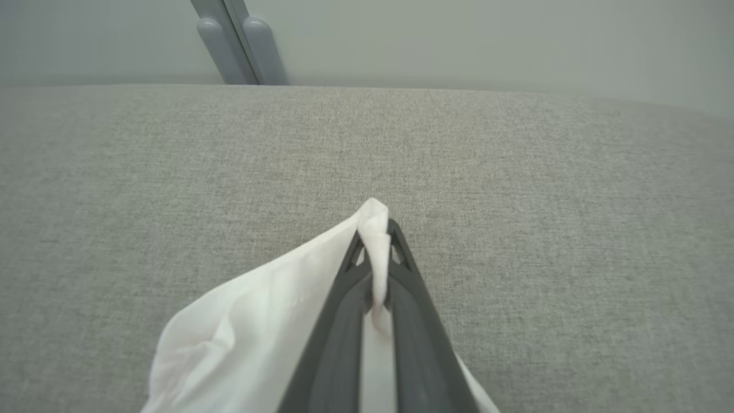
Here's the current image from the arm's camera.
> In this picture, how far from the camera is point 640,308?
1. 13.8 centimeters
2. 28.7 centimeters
1
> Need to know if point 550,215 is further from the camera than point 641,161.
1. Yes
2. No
2
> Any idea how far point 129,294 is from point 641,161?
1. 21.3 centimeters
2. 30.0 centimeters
2
